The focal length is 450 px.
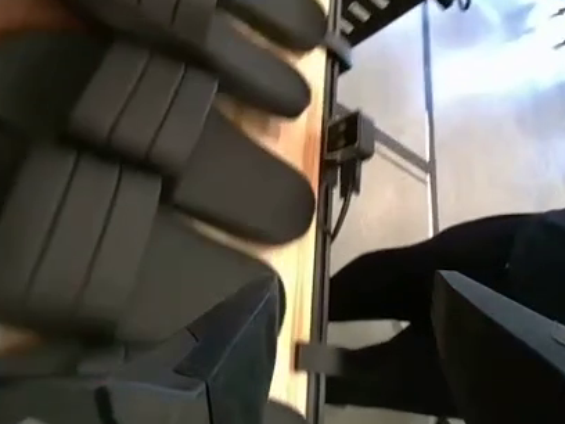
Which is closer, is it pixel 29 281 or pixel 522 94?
pixel 29 281

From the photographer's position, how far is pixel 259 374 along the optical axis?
8.2 centimetres

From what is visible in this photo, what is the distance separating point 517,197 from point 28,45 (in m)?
3.09

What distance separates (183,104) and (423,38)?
2568 millimetres

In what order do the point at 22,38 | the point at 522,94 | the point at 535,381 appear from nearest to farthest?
the point at 535,381, the point at 22,38, the point at 522,94

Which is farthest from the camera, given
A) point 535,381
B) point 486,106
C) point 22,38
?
point 486,106

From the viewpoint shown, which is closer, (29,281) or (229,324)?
(229,324)

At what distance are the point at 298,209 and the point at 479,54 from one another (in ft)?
10.44

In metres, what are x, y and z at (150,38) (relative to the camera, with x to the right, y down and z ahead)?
(-0.090, -0.120, 0.315)

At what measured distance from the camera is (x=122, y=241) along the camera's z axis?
0.823 ft

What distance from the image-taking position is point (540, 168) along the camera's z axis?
3304mm

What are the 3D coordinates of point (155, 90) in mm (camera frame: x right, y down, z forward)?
(-82, -79, 298)

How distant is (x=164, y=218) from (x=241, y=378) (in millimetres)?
254

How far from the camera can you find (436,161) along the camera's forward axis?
89.23 inches

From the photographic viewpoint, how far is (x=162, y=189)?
296mm

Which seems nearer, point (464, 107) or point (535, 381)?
point (535, 381)

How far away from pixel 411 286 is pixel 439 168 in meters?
1.46

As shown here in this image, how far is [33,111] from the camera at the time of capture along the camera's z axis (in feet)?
0.91

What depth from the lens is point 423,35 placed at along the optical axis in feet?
8.31

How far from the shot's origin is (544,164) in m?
3.37

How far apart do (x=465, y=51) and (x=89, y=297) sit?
3143 mm

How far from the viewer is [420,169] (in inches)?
84.51

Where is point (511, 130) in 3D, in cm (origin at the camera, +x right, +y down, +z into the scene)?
(165.5, -58.5, 310.7)
